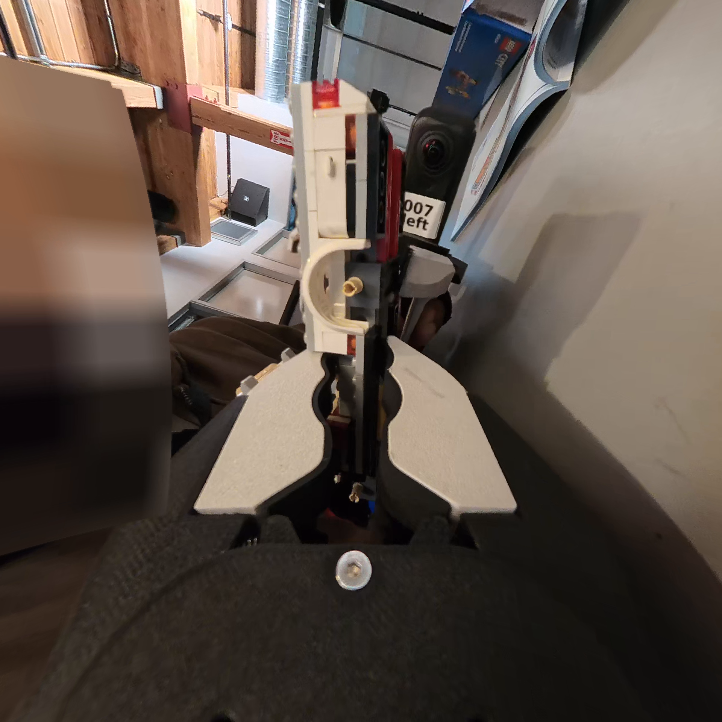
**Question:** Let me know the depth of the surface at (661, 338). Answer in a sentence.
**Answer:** The distance from the camera to the surface at (661, 338) is 0.086 m.

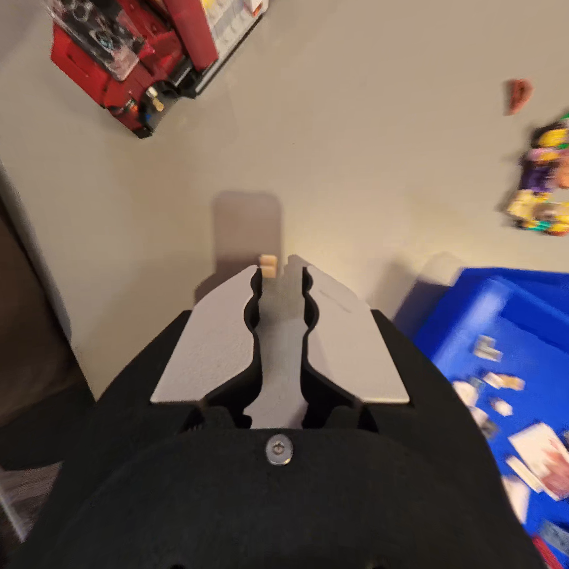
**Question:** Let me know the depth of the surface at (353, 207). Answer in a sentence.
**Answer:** The distance from the camera to the surface at (353, 207) is 0.171 m.

